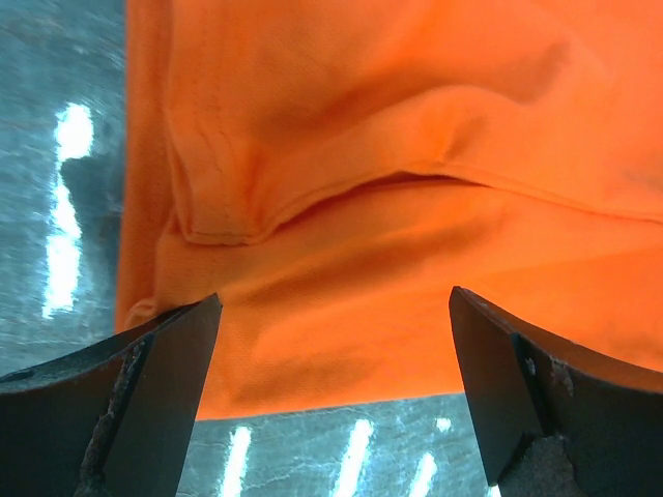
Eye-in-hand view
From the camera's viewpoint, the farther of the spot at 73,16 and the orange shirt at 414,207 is the orange shirt at 414,207.
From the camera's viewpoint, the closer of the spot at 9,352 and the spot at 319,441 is the spot at 9,352.
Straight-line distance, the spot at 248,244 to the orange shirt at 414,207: 7 centimeters.
